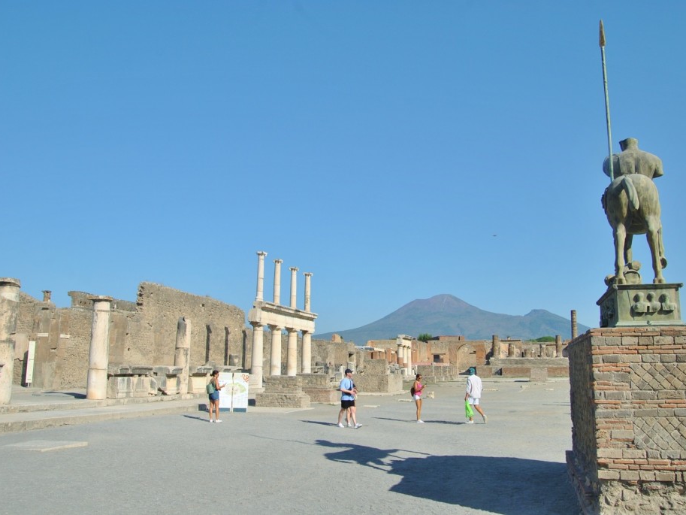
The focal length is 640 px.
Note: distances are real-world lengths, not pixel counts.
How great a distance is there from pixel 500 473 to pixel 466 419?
8.16 m

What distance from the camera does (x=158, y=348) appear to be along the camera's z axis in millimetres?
31948

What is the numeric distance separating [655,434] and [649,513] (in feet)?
2.15

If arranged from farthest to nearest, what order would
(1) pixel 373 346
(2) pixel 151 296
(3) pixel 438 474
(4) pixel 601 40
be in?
(1) pixel 373 346 → (2) pixel 151 296 → (3) pixel 438 474 → (4) pixel 601 40

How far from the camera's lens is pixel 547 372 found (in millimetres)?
46477

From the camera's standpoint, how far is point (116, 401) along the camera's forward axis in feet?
59.9

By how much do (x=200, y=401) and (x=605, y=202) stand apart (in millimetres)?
16382

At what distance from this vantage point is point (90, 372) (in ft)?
59.9

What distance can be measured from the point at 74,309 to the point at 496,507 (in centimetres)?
2466

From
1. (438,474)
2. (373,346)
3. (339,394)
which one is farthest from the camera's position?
(373,346)

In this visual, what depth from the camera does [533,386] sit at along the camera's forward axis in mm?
35938

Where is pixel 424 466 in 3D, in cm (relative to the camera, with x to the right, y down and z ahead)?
(116, 295, 893)

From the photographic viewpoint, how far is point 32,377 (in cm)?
2625

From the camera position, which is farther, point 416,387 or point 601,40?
point 416,387

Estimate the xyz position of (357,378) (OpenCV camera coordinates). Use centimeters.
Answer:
(65, 545, 2859)

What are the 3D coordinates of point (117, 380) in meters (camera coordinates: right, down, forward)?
(-6.66, 3.65, 18.92)

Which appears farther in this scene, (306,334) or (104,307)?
(306,334)

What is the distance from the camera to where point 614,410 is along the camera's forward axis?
18.3ft

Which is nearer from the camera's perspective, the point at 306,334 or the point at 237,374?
the point at 237,374

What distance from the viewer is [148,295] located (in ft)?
103

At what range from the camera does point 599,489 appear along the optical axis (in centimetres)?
557

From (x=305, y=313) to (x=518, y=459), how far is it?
24053mm

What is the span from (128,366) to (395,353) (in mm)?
49351
